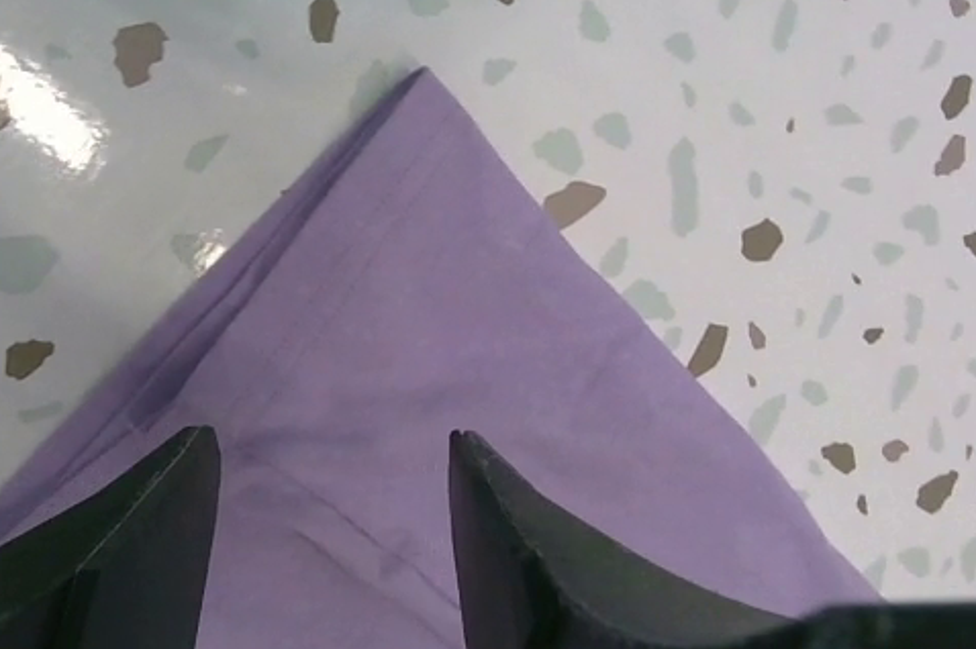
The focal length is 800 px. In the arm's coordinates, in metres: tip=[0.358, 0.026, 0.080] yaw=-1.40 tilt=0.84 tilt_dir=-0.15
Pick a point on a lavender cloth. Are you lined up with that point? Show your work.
Lavender cloth: pixel (405, 303)
Spot straight below the gripper: (252, 392)
Gap right in the picture ~ 0.045 m
Gap up in the picture ~ 0.024 m
Picture right, in the arm's axes = (cos(yaw), sin(yaw)) = (cos(-1.40), sin(-1.40)) = (0.170, -0.985)
Picture up, in the arm's axes = (-sin(yaw), cos(yaw)) = (0.985, 0.170)
Move = gap right * picture right + gap up * picture up = 0.045 * (0.170, -0.985) + 0.024 * (0.985, 0.170) = (0.031, -0.040) m
Target = tip + move = (0.358, 0.026) + (0.031, -0.040) = (0.389, -0.014) m
Length of the move = sqrt(0.031**2 + (-0.040)**2) = 0.051 m
Lined up (within 0.02 m)? 0.051 >= 0.02, so no
